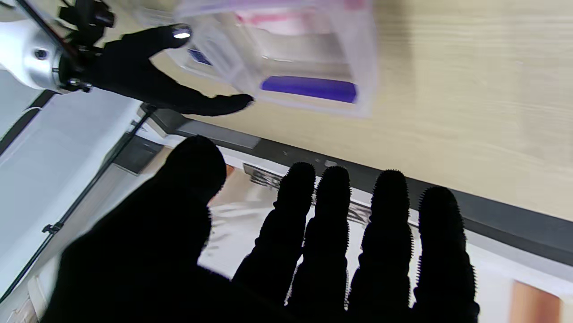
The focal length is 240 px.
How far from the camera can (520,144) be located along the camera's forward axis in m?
0.281

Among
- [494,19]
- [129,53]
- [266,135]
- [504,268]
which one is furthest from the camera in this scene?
[266,135]

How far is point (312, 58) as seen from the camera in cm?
30.0

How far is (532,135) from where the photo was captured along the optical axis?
26.1 centimetres

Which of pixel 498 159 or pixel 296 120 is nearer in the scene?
pixel 498 159

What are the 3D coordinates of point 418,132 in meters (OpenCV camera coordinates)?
(0.175, -0.042, 0.344)

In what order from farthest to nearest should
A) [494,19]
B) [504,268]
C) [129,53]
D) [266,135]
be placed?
[266,135] → [504,268] → [129,53] → [494,19]

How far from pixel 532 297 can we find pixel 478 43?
0.425 meters

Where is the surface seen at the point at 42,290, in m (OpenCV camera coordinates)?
(-0.863, 0.440, 0.825)

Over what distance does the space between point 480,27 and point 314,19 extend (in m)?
0.144

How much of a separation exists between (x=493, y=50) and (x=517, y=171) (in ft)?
0.655

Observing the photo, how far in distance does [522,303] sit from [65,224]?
4.729 feet

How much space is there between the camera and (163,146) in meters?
1.033

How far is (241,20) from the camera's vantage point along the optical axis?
11.72 inches

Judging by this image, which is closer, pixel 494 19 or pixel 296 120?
pixel 494 19

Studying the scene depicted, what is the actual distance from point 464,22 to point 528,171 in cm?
23.3

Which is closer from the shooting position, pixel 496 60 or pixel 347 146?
pixel 496 60

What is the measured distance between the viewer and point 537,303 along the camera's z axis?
14.80 inches

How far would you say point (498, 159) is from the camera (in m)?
0.318

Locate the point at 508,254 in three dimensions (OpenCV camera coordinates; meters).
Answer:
(0.366, 0.157, 0.411)

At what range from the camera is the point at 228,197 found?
710 mm

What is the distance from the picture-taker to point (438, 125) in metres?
0.314

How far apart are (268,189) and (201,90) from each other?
0.976 feet
